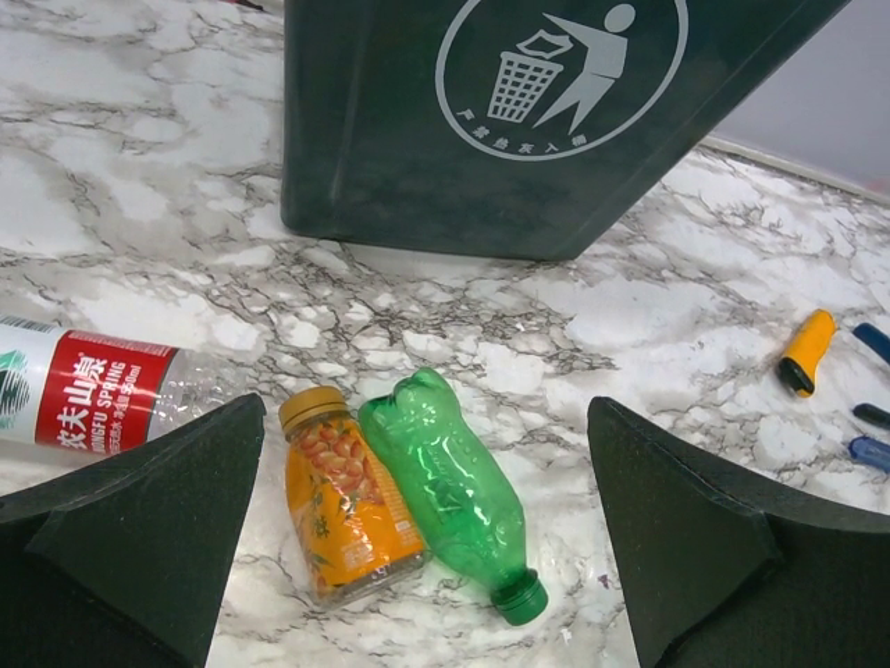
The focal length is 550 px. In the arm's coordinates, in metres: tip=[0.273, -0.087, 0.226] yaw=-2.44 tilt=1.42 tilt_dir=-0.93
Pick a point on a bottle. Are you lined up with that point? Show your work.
Bottle: at (462, 500)
Spot straight below the gripper: (337, 526)
Offset right in the picture ≈ 0.070 m
Offset up in the picture ≈ 0.021 m
Picture right, in the arm's axes = (cos(yaw), sin(yaw)) = (cos(-2.44), sin(-2.44)) = (-0.764, -0.645)
Picture up, in the arm's axes = (-sin(yaw), cos(yaw)) = (0.645, -0.764)
Move = offset right * picture right + offset up * picture up = 0.070 * (-0.764, -0.645) + 0.021 * (0.645, -0.764) = (-0.040, -0.061) m
New position = tip + move = (0.273, -0.087) + (-0.040, -0.061) = (0.233, -0.148) m
Length of the move = sqrt((-0.040)^2 + (-0.061)^2) = 0.073 m
Lined up (within 0.02 m)? 0.073 >= 0.02, so no
